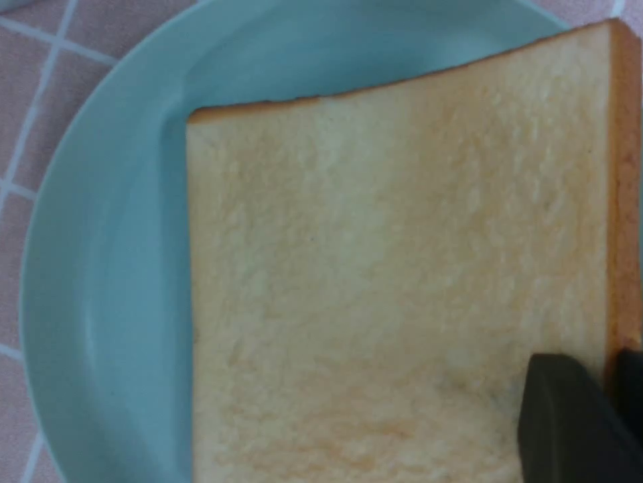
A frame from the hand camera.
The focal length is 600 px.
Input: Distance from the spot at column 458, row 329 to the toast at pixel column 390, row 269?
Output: Straight line: 2.1 centimeters.
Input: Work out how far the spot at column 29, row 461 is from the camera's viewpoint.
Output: Approximately 20.4 centimeters.
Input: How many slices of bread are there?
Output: There is one slice of bread.
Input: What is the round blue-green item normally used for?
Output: Serving food
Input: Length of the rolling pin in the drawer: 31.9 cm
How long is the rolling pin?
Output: The rolling pin is 31.9 cm long.
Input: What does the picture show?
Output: A lightly toasted slice of bread rests on a blue-green plate over a pinkish surface with pale grid lines, with dark gripper fingers at the lower right.
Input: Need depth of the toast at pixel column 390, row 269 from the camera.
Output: Close to 14.0 centimeters.
